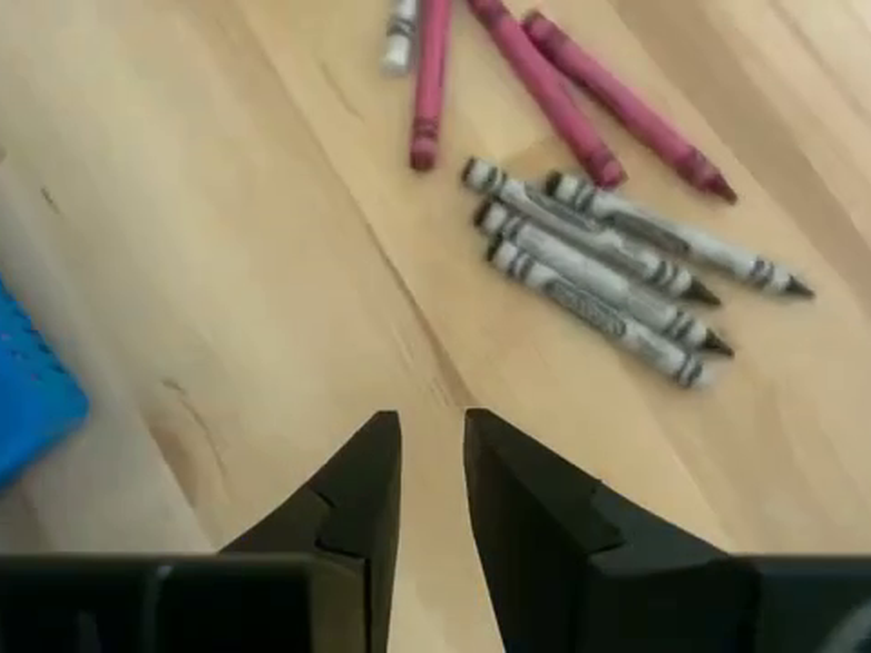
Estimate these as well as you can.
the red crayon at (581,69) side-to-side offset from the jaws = 0.055 metres right
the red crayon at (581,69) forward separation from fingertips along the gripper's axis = 0.116 metres
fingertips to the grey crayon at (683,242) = 0.122 metres
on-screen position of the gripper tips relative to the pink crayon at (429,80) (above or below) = below
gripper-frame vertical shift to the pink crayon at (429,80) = 0.065 metres up
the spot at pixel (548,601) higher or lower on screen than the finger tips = lower
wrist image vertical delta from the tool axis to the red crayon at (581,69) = 0.068 metres up
